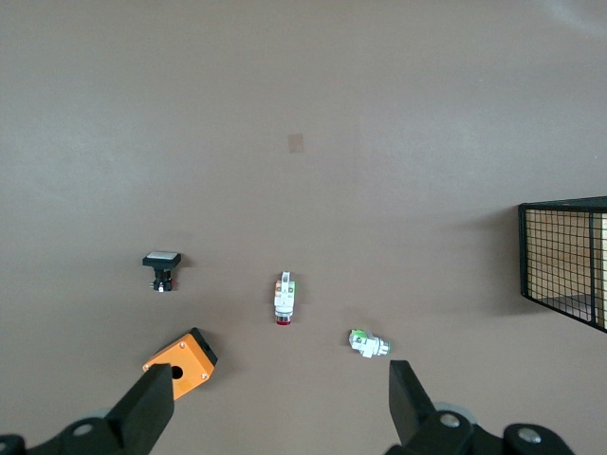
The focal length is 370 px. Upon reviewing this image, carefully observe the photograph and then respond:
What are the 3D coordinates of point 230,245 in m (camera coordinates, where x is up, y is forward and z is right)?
(-0.023, 0.601, -0.123)

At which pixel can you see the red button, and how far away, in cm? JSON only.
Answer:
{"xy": [284, 301], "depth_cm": 57.6}

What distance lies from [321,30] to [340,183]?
9.41 inches

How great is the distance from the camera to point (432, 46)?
0.58 metres

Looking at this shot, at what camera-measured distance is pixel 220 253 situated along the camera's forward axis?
1.976 ft

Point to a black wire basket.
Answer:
(565, 261)

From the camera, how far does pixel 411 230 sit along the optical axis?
1.984 feet

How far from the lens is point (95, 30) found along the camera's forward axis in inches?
22.13

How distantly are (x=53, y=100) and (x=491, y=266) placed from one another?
757 millimetres

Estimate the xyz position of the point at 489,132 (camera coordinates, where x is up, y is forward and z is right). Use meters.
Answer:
(0.161, 0.591, 0.297)

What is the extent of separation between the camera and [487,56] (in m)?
0.58

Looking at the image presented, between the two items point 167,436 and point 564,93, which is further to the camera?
point 167,436

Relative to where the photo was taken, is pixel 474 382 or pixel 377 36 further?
pixel 474 382

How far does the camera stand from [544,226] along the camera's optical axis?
0.56 m

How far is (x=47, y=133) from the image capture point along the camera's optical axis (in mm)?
576

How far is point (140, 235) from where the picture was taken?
596 mm

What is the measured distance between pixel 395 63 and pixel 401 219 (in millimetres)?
248

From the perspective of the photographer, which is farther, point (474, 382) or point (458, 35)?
point (474, 382)

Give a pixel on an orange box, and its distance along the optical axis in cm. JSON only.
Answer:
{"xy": [179, 365], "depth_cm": 55.1}

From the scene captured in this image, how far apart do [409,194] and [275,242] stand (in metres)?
0.23
